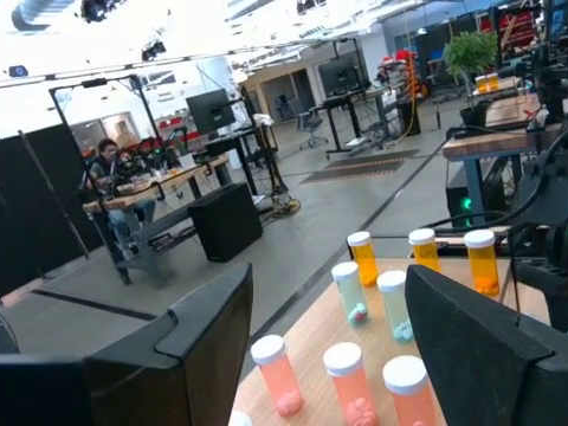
[INFO] the surface at (172, 316) depth value: 2.9 in.
[INFO] camera-nearest of the surface at (289, 264) and the surface at (402, 108): The surface at (289, 264).
[INFO] closest to lens, the surface at (473, 298) or the surface at (373, 398): The surface at (473, 298).
[INFO] the surface at (204, 309)/the surface at (379, 34) farther from lens: The surface at (379, 34).
[INFO] measured distance the surface at (379, 34) to the surface at (473, 298): 236.3 in.
